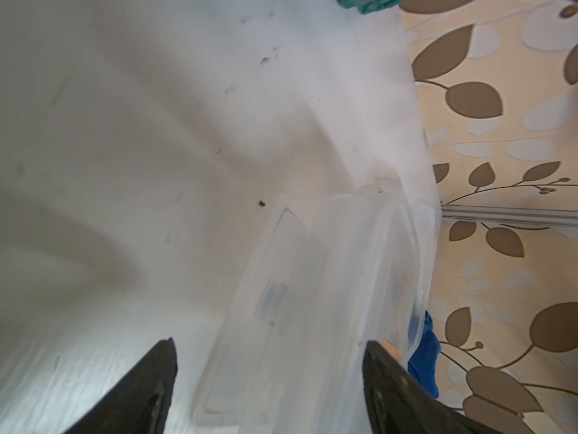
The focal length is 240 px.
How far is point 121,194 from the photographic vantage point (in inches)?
3.98

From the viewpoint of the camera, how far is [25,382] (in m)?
0.081

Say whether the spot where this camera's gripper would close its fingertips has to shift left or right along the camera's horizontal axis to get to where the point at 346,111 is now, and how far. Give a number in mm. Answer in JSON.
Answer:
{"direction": "right", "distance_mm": 66}

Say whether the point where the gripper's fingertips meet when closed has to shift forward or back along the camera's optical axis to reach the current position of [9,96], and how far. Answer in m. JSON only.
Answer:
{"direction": "back", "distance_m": 0.022}

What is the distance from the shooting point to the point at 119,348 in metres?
0.106

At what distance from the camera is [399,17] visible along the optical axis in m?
0.363

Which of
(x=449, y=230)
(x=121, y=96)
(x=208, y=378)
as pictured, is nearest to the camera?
(x=121, y=96)

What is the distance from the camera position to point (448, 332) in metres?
0.738

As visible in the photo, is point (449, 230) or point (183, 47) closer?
point (183, 47)

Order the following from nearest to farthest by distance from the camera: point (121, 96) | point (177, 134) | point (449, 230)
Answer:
point (121, 96), point (177, 134), point (449, 230)

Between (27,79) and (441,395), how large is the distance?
3.077ft

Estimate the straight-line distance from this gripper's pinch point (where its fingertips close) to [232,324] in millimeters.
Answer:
72

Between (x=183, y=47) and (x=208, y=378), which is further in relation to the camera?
(x=208, y=378)

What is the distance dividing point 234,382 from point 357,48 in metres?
0.314

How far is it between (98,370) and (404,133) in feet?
1.540

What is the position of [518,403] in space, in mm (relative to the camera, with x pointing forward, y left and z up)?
(621, -540, -415)

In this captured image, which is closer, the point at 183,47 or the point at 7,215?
the point at 7,215

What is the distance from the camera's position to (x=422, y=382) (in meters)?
0.489

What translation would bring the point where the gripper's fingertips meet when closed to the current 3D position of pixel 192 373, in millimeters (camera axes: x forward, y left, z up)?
(42, 49, -35)

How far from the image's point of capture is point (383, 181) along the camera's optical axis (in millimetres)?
364

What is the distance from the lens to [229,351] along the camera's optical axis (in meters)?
0.158

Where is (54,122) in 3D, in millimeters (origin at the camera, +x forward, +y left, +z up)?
(82, 87, 33)

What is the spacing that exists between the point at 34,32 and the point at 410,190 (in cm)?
51.9

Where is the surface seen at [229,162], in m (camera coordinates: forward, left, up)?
(0.145, 0.037, 0.031)

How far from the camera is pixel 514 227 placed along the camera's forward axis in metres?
0.760

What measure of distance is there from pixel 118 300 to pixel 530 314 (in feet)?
3.003

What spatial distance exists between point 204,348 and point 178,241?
6.5cm
